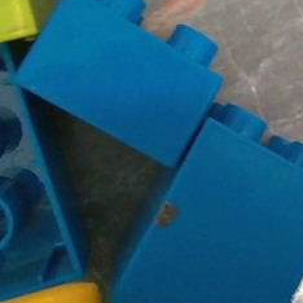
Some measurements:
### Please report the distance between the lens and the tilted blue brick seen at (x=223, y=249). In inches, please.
3.6

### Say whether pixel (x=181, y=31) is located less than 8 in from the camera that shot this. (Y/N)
Y.

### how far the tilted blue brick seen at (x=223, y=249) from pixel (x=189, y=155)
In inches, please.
0.7

